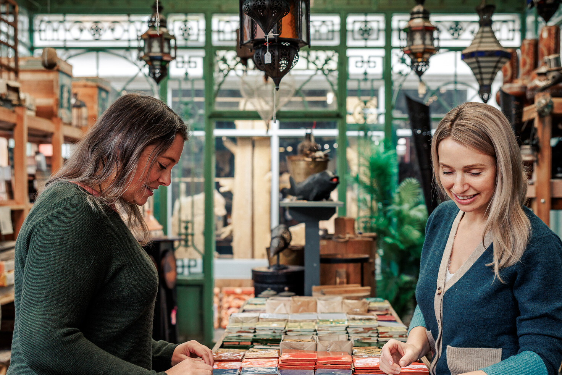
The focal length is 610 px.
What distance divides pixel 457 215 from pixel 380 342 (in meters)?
0.76

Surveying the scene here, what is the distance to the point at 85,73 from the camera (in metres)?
6.79

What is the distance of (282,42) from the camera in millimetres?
2521

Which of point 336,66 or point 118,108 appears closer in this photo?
point 118,108

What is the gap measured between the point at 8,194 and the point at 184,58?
2.89m

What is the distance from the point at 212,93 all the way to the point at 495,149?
5.33m

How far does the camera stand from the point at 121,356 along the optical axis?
1.46 m

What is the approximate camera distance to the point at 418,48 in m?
4.16

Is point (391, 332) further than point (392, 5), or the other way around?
point (392, 5)

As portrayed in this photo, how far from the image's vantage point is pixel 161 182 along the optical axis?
1.58 m

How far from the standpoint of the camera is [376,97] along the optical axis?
6.60 metres

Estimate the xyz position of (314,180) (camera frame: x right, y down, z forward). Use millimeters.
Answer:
(219, -45, 3942)

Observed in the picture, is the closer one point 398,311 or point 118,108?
point 118,108

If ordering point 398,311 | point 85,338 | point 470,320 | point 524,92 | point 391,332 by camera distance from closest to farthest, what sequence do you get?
1. point 85,338
2. point 470,320
3. point 391,332
4. point 524,92
5. point 398,311

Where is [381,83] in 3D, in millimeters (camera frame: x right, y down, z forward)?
(1080, -1114, 6601)

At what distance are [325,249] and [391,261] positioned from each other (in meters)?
1.60

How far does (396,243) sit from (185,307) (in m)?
2.41

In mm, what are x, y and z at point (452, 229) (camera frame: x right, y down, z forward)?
(522, 128, 1841)

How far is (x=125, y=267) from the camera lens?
4.72 feet

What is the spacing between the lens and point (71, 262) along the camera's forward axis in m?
1.31

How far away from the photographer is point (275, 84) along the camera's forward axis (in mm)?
2618

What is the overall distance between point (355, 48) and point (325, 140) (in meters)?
1.03

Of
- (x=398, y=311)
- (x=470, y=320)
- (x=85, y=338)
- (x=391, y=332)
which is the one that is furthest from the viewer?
(x=398, y=311)
